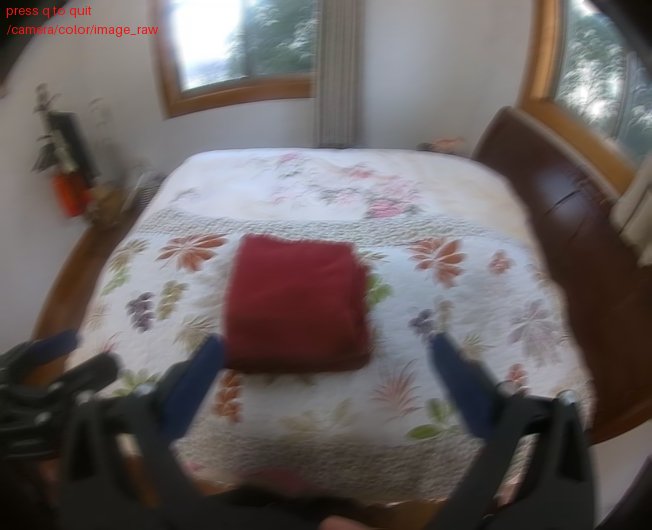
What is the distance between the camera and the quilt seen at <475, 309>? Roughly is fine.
51 cm
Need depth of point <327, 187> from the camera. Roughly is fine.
110 cm
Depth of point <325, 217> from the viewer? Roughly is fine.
95 cm
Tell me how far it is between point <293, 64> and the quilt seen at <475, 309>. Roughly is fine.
200 cm
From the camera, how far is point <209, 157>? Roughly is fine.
133 cm
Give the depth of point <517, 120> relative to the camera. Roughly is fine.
95 cm
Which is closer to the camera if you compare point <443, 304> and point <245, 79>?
point <443, 304>
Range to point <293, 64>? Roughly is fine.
144 cm
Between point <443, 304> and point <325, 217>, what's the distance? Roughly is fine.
59 cm
